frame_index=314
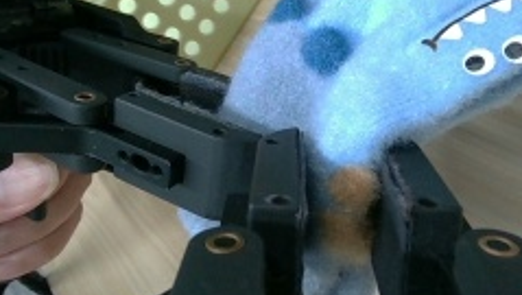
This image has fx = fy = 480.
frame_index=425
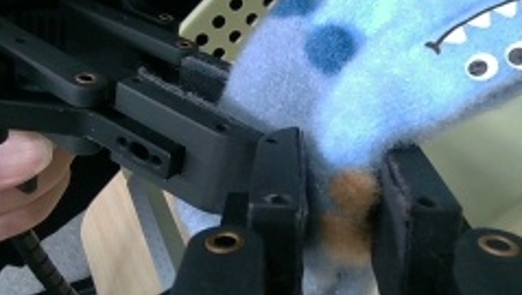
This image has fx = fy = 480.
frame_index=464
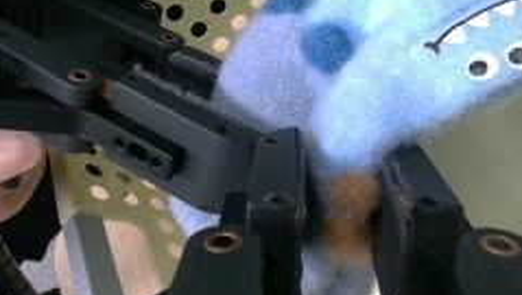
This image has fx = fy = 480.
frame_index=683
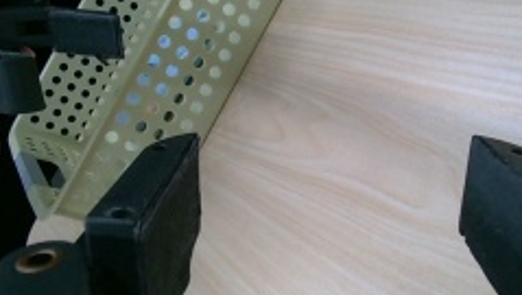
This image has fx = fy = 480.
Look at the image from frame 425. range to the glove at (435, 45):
3.3 in
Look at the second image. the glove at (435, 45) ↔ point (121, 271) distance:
13.0 in
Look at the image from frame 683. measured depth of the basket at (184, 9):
12.9 in
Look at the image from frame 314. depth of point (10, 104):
4.8 in
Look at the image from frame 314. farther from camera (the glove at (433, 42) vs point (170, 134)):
point (170, 134)
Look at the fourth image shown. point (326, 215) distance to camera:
10.3 in
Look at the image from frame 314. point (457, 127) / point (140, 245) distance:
7.6 in
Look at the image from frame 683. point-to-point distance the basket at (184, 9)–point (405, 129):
6.9 in
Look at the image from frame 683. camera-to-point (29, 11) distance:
10.1 in
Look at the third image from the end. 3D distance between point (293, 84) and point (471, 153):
6.0 in
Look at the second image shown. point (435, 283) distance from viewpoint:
2.8 in
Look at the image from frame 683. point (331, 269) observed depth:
9.6 in
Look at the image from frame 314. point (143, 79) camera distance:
6.3 in
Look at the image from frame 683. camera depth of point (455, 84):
9.1 in
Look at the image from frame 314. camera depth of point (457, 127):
7.2 in
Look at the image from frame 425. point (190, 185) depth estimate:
4.2 in
